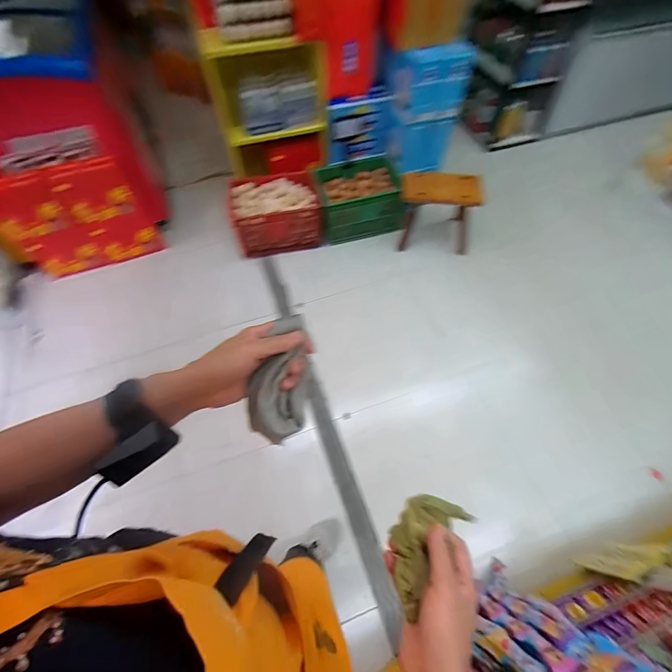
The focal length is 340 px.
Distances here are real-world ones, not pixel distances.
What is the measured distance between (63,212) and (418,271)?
173.8cm

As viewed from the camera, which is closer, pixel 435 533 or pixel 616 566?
pixel 435 533

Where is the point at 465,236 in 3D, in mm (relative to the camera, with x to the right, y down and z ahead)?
(684, -525, 1790)

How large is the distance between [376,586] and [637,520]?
984 mm

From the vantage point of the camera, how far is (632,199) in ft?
6.26

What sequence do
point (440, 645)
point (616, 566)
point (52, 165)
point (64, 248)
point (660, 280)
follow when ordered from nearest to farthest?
1. point (440, 645)
2. point (616, 566)
3. point (52, 165)
4. point (64, 248)
5. point (660, 280)

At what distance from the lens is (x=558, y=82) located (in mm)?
1989

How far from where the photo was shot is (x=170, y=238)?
180.5cm

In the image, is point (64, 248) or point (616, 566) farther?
point (64, 248)

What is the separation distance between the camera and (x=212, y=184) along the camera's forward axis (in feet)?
7.31

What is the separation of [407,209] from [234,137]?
3.117 feet

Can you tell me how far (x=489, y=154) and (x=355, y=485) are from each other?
2.33m

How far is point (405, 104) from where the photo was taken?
150.7cm

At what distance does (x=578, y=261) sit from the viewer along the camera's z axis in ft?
7.00

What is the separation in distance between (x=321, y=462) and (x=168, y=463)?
568 mm

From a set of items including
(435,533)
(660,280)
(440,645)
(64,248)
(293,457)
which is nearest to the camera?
(440,645)

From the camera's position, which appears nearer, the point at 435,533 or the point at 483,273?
the point at 435,533

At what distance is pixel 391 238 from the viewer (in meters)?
1.84

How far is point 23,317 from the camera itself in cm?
164.3

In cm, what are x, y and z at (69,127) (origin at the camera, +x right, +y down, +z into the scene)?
(-112.1, -87.5, 142.1)

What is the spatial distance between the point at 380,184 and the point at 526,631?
1850 millimetres

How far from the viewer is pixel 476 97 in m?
2.12

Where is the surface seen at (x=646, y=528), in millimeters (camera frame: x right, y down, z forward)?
(1088, 676, 1184)
